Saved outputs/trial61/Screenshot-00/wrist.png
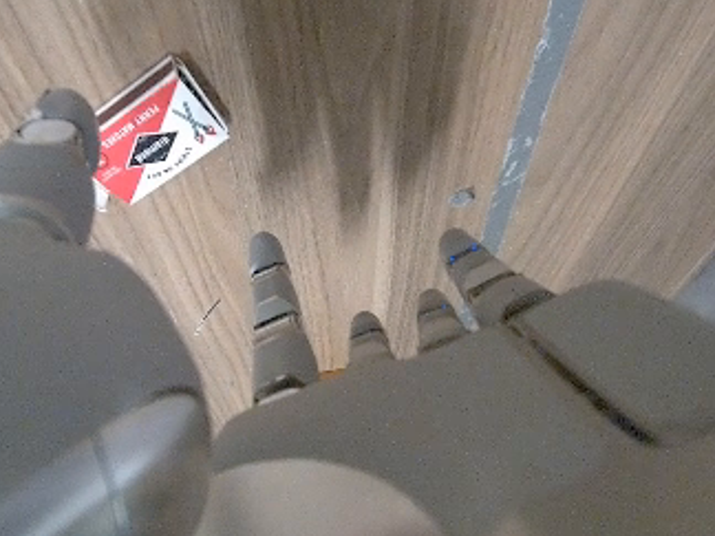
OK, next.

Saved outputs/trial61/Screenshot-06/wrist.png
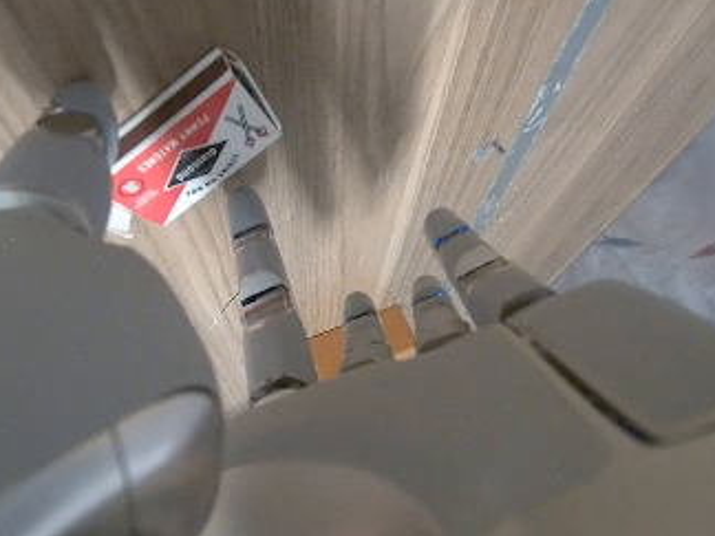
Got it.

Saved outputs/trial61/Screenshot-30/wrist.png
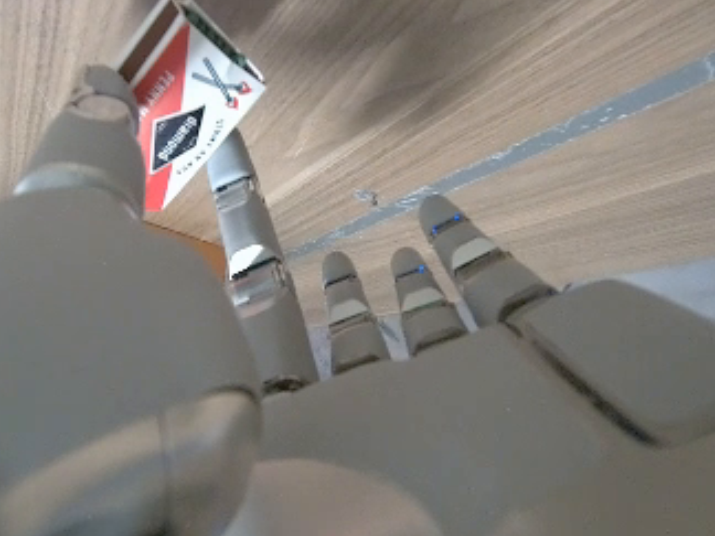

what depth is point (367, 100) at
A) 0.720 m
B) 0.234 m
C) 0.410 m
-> B
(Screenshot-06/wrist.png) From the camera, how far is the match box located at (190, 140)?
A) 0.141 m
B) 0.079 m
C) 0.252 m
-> A
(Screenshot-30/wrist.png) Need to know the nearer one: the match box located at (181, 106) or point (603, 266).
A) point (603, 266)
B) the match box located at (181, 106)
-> B
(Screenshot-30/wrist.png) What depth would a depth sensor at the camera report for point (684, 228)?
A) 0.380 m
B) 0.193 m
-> A
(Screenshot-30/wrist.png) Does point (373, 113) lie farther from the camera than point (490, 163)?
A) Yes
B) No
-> B
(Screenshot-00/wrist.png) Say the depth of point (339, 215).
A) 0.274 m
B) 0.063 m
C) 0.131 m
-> A
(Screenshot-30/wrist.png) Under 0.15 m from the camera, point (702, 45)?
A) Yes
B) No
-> B
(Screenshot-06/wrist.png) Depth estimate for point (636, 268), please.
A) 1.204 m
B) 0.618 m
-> B
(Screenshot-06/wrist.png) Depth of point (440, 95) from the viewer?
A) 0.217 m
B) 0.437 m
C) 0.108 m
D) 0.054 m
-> A
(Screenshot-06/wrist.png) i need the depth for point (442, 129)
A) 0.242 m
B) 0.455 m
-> A
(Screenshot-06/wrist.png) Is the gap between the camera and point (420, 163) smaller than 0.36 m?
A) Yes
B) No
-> A
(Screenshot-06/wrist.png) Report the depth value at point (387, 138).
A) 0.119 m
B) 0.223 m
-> B
